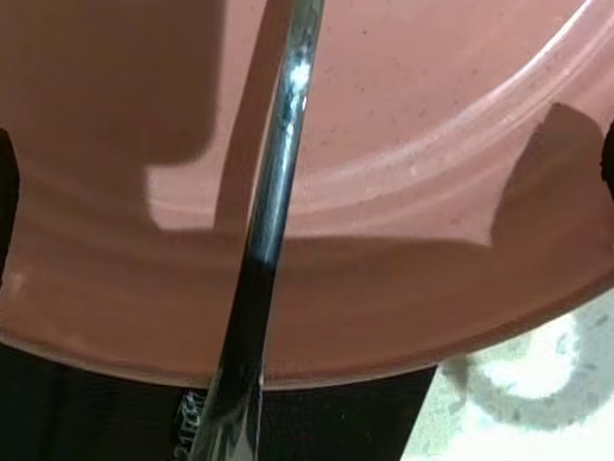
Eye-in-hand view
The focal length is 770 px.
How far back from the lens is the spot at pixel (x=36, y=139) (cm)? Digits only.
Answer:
12.6
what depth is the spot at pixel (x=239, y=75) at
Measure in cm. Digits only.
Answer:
12.7
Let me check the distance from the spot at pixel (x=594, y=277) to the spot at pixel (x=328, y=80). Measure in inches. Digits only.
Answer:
2.1
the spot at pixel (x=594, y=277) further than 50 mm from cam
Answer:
Yep.
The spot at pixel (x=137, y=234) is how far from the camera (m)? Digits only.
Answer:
0.130
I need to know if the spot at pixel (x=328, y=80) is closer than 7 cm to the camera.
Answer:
Nope.
